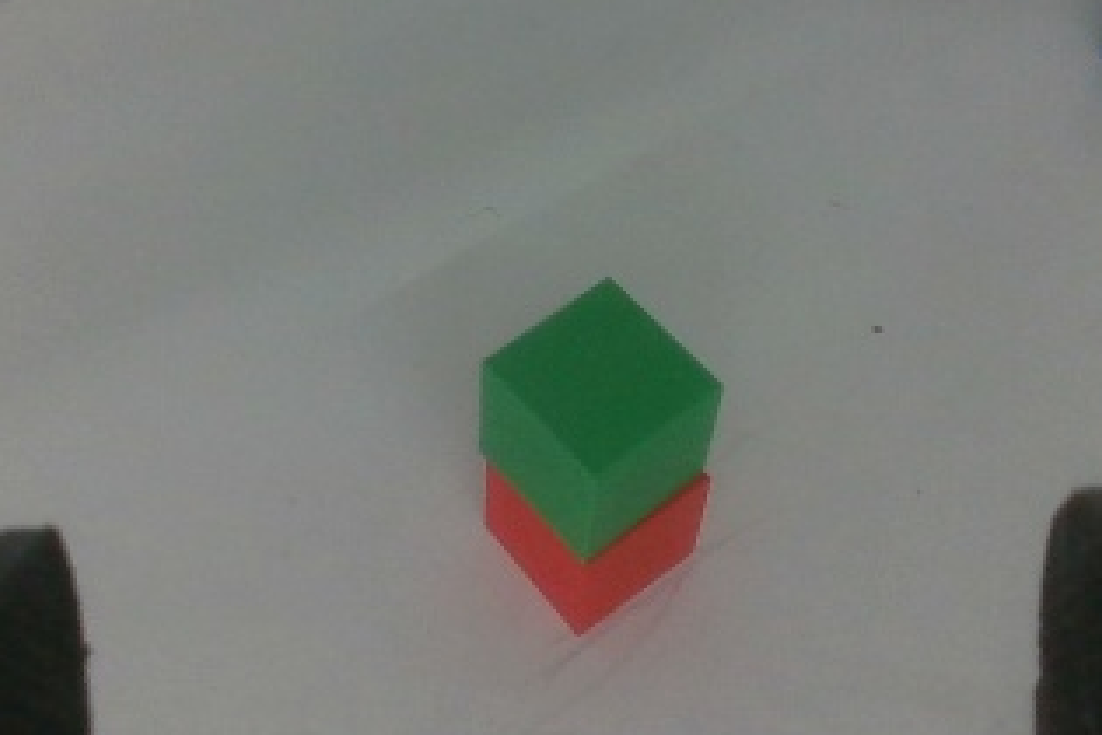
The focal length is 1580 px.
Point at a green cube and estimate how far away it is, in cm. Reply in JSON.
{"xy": [599, 397], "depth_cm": 44.7}
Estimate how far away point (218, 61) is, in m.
0.69
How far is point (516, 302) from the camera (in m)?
0.62
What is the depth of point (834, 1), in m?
0.73
